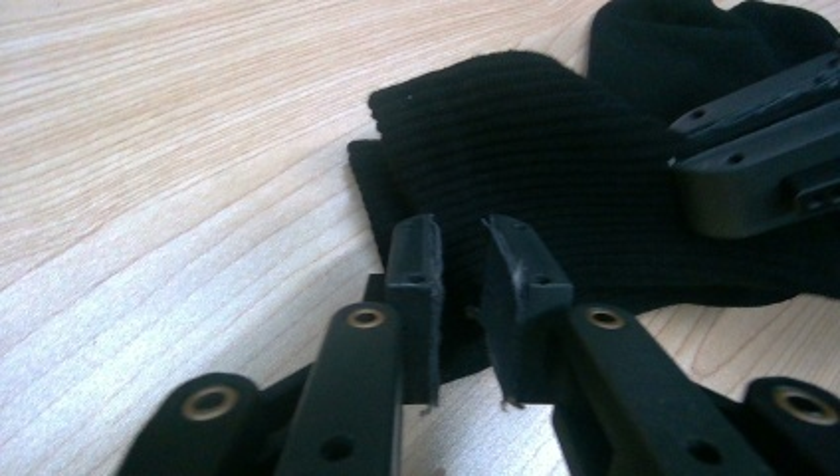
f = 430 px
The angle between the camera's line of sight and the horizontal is 62°.
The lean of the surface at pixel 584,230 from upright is 61°.
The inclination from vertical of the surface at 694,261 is 44°.
